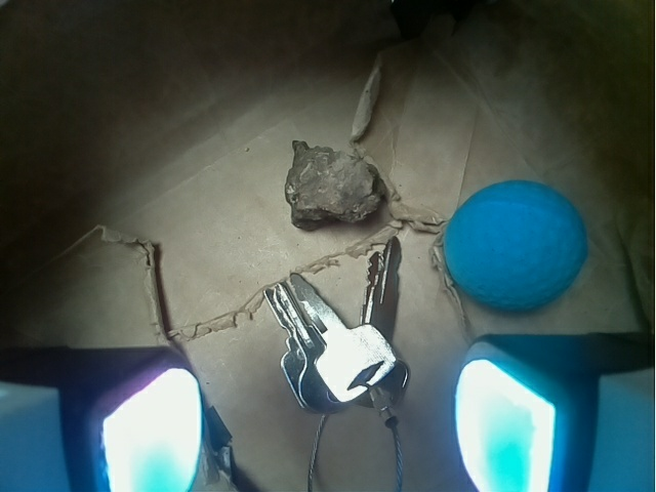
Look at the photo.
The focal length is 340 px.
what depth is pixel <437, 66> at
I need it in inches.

Depth: 5.2 inches.

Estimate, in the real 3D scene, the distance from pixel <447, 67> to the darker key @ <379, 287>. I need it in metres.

Looks like 0.093 metres.

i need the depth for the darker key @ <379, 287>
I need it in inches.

4.9 inches, roughly.

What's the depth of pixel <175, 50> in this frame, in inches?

Approximately 4.9 inches.

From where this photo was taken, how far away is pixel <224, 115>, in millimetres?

Depth: 143 millimetres.

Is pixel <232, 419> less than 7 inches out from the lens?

yes

